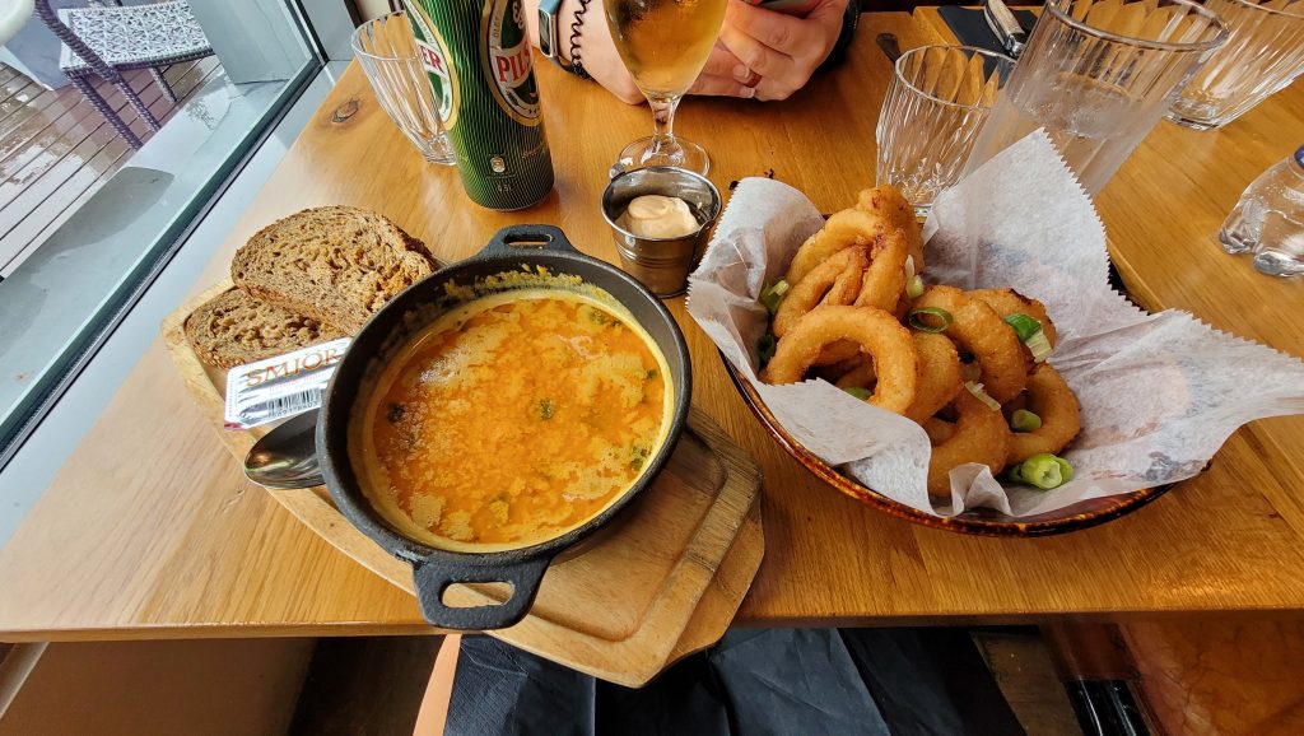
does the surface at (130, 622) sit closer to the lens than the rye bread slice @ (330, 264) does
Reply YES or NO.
YES.
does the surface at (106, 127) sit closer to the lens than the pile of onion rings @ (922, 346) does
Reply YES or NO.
NO.
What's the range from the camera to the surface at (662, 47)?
45.7 centimeters.
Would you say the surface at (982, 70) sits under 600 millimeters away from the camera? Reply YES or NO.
YES.
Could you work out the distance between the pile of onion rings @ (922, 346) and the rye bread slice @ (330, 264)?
33.1 centimeters.
